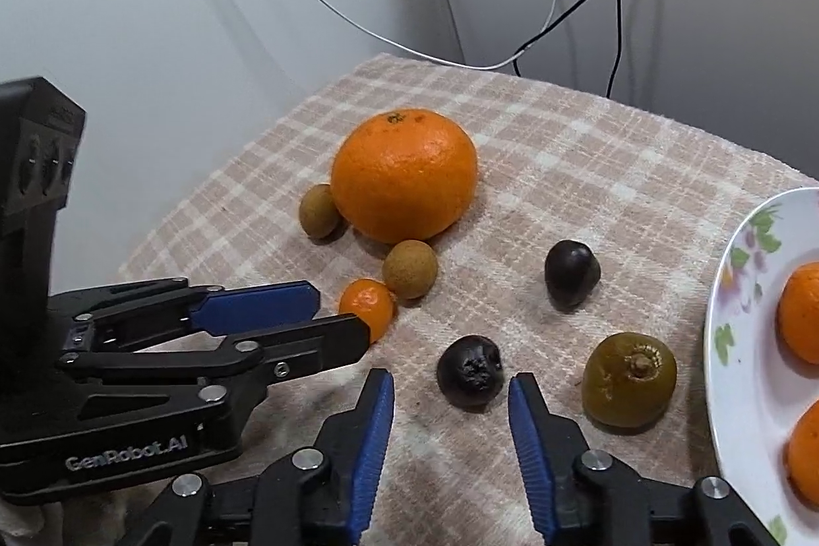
For the dark wrinkled fruit at pixel (471, 364), the width is 2.4 centimetres.
Along the camera's viewing axis, the dark wrinkled fruit at pixel (471, 364) is 13.8 centimetres out.
The distance from the camera to the large orange at pixel (405, 171) is 17.0 centimetres.
